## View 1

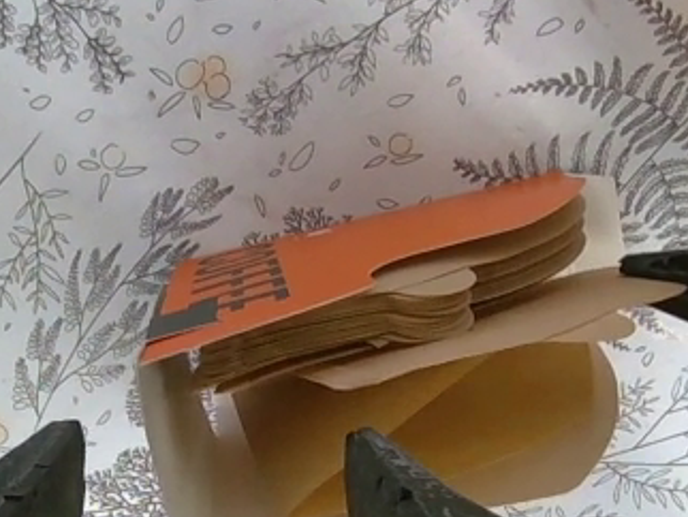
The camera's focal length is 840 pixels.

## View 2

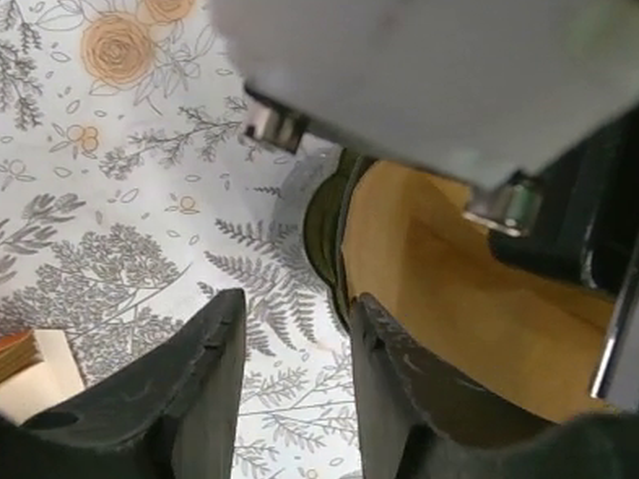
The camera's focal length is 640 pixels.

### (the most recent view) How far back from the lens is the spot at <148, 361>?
Approx. 9.7 cm.

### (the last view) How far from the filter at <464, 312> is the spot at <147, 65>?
Approx. 24.1 cm.

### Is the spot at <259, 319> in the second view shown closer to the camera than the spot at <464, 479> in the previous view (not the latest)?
No.

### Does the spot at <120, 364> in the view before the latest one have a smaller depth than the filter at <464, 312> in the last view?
No.

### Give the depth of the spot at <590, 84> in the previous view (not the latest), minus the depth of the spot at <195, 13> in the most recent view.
-5.9 cm.

